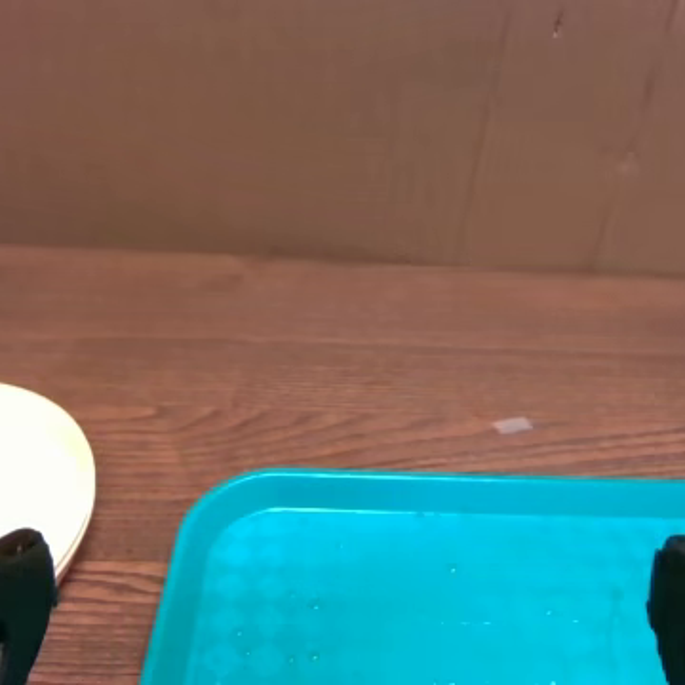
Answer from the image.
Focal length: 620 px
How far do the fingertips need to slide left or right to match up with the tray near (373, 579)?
10 millimeters right.

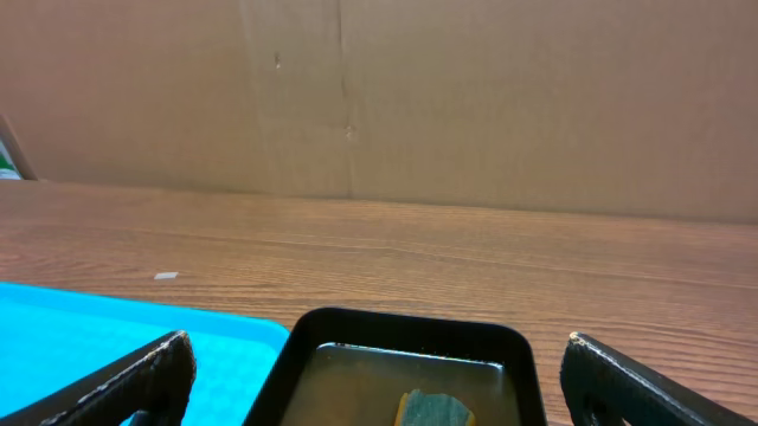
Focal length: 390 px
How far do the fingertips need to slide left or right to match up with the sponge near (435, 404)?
40 millimeters right.

